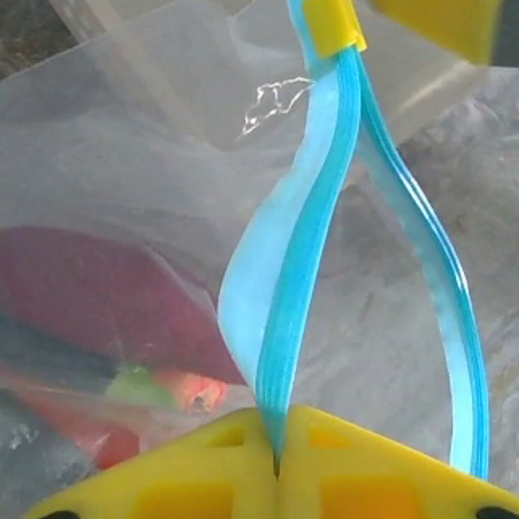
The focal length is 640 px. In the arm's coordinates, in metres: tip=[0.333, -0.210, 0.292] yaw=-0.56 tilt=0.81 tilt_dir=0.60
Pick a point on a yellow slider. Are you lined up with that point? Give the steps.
Yellow slider: pixel (330, 18)
Where the gripper would land if lowered straight down: (90, 404)
Offset right in the picture ≈ 0.012 m
Offset up in the picture ≈ 0.073 m
Picture right, in the arm's axes = (cos(yaw), sin(yaw)) = (cos(-0.56), sin(-0.56)) = (0.847, -0.531)
Picture up, in the arm's axes = (-sin(yaw), cos(yaw)) = (0.531, 0.847)
Move = offset right × picture right + offset up × picture up = 0.012 × (0.847, -0.531) + 0.073 × (0.531, 0.847) = (0.049, 0.055) m
Goal = tip + move = (0.333, -0.210) + (0.049, 0.055) = (0.382, -0.155) m
Length of the move = √(0.049² + 0.055²) = 0.074 m
Lined up (within 0.02 m)? 0.074 ≥ 0.02, so no
